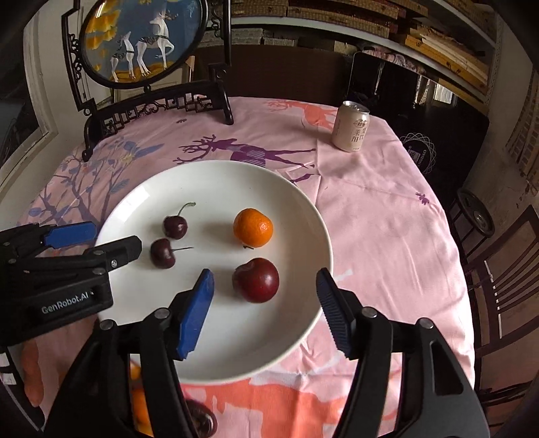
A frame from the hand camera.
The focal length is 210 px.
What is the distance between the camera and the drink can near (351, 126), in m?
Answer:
0.324 meters
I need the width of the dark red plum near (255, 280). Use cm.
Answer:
3.8 centimeters
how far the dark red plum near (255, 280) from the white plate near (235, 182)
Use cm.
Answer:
14.3 centimeters
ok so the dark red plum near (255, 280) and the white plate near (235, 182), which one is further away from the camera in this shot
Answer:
the white plate
